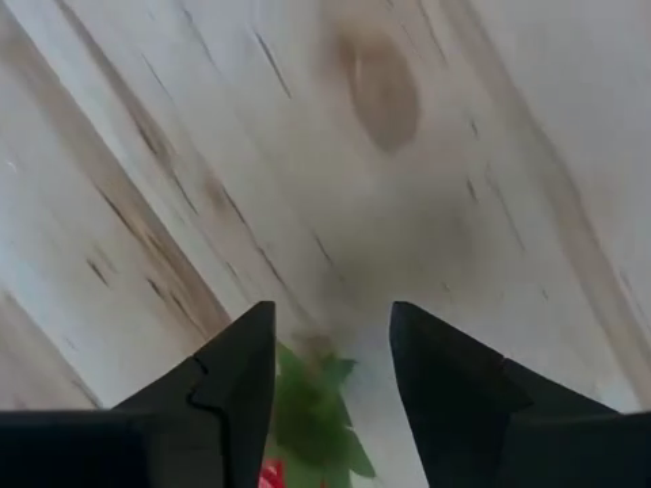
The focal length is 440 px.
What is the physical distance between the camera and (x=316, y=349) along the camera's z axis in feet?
0.40

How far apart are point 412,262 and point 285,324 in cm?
3.9

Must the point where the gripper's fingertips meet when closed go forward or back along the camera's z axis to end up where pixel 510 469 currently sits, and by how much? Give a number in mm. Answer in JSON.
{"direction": "back", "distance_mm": 50}

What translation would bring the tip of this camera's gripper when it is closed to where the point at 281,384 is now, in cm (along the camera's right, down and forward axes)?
(-1.6, 1.9, 1.1)

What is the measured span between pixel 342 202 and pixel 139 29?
0.216 feet

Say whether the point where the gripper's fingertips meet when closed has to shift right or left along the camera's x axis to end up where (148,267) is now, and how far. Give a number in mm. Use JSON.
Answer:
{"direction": "left", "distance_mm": 51}

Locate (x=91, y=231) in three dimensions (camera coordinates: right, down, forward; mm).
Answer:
(-60, -3, 110)

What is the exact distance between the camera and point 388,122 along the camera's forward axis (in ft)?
0.38

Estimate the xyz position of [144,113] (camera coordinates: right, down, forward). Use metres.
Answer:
(-0.045, -0.033, 0.107)

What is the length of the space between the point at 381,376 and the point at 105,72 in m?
0.11

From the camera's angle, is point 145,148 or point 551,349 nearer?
point 145,148

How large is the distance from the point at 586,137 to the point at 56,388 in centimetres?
15.9

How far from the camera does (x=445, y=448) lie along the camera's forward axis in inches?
3.10

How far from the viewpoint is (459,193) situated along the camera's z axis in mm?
120

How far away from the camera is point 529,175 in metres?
0.12

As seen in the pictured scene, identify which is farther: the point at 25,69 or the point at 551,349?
the point at 551,349

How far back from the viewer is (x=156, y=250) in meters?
0.11

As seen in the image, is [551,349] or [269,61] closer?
[269,61]

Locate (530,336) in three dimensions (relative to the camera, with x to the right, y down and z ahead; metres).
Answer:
(0.058, 0.027, 0.128)

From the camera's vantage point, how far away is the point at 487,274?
4.87 inches

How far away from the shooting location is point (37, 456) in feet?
0.11

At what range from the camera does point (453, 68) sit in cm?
11.5

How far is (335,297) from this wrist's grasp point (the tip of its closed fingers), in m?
0.01

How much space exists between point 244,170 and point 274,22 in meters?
0.04

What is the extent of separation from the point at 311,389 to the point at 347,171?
6.1 cm
